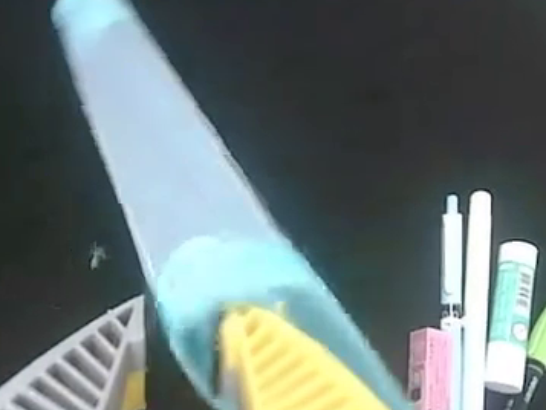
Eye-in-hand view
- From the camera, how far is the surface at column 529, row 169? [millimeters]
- 438 millimeters
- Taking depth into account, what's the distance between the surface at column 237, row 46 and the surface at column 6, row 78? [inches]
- 5.0 inches
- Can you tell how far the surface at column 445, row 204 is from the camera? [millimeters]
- 406 millimeters
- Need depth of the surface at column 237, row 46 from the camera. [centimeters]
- 39.3 centimeters
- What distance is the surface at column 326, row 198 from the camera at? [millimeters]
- 381 millimeters
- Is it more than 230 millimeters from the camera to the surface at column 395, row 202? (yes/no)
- Yes
